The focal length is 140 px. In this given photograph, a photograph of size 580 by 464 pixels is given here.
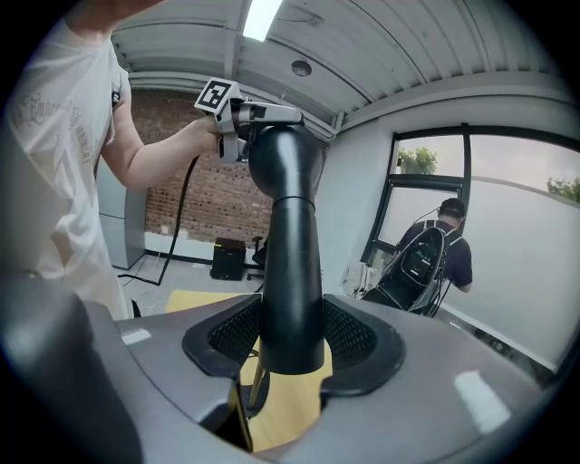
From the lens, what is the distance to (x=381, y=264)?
160.7 centimetres

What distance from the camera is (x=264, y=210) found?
2.153 m

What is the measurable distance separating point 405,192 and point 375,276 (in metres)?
1.117

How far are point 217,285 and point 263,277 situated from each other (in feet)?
2.319

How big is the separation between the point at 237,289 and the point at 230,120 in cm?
192.9

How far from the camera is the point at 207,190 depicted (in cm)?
173.9

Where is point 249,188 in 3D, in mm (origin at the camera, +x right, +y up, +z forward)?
(-647, 617, 1973)

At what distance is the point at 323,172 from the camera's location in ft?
7.601

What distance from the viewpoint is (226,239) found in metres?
1.927

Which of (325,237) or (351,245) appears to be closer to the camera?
(351,245)

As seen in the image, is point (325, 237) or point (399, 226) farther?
point (325, 237)

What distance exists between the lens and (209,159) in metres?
1.635

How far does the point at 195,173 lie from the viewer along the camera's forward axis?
5.276ft

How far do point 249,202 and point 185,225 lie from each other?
104.2 centimetres

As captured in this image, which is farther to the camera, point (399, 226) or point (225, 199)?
point (225, 199)

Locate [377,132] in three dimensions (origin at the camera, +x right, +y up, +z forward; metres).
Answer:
(1.088, 1.242, 1.366)

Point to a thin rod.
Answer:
(259, 379)

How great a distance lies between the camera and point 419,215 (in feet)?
3.698
